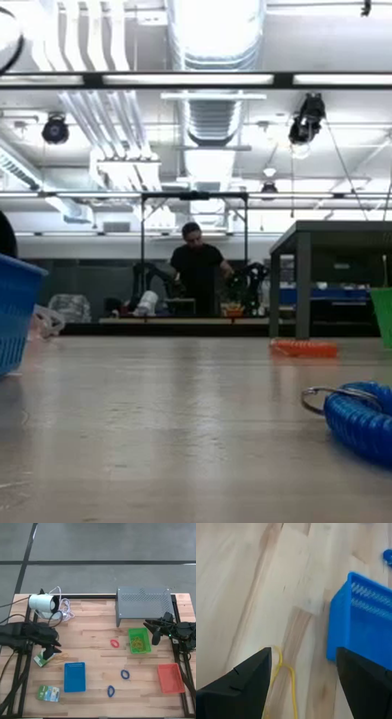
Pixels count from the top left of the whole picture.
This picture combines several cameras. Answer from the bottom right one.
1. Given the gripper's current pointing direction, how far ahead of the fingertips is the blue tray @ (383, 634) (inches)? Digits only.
6.3
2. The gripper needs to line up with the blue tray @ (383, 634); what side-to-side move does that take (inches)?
5.5 to the right
